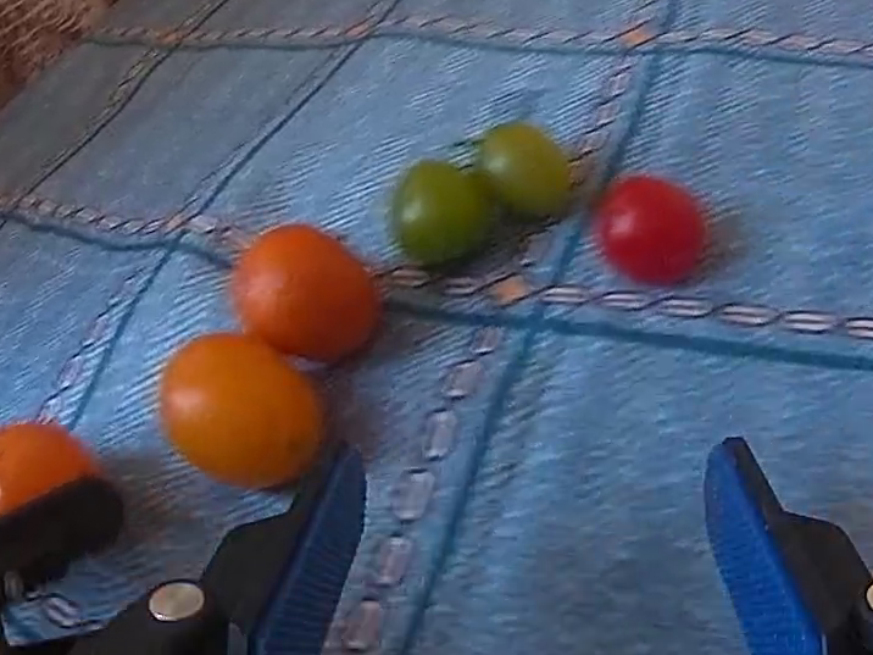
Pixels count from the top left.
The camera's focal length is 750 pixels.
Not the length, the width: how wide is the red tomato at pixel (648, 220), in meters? 0.028 meters
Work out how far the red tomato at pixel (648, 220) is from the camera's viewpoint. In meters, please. 0.184 meters
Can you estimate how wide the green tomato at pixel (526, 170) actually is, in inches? 1.0 inches
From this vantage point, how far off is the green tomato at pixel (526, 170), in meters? 0.209 meters
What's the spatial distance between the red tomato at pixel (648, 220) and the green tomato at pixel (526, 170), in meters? 0.042 meters
